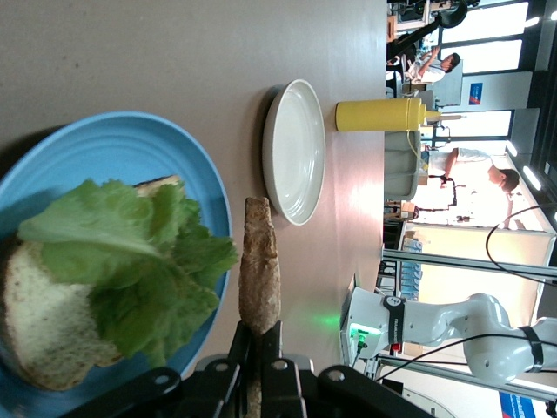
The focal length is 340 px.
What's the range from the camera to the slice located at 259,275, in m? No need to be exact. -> 0.15
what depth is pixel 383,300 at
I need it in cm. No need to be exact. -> 92
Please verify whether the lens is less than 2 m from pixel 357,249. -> Yes
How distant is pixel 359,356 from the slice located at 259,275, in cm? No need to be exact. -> 90
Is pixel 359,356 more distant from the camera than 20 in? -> Yes
